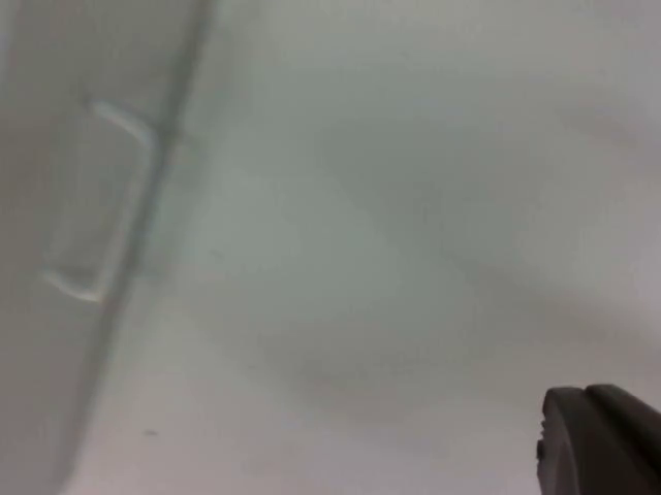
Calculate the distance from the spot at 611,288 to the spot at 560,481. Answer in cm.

roughly 11.2 centimetres

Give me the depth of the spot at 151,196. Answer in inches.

roughly 10.6 inches

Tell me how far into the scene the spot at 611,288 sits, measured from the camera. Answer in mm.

roughly 202 millimetres

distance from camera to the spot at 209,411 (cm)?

roughly 27.2 centimetres

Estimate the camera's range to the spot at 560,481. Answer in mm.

roughly 107 millimetres

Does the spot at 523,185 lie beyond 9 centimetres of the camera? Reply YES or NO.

YES

